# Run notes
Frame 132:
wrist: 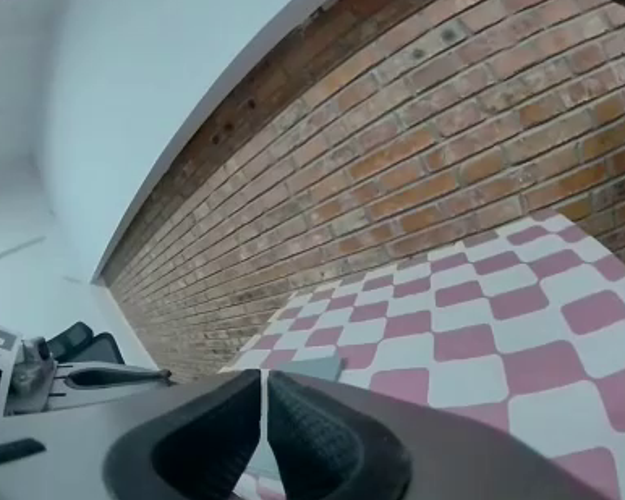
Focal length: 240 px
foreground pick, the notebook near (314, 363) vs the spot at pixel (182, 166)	The notebook near (314, 363).
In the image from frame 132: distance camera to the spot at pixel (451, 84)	0.474 meters.
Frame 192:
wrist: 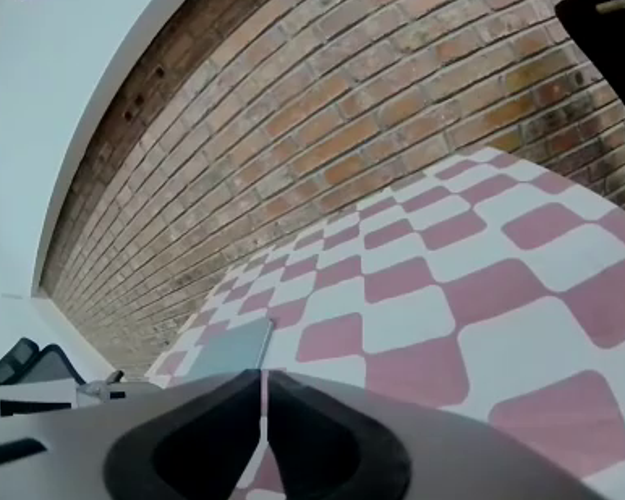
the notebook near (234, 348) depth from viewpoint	0.343 meters.
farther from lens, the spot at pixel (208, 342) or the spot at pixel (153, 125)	The spot at pixel (153, 125).
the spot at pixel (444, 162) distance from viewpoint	0.533 meters.
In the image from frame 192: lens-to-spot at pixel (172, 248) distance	0.834 meters.
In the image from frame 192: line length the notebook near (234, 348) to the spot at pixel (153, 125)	0.704 meters.
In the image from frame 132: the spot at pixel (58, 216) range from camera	1.675 meters.
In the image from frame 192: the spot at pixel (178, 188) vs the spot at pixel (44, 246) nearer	The spot at pixel (178, 188).
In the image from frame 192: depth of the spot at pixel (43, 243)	0.892 meters.
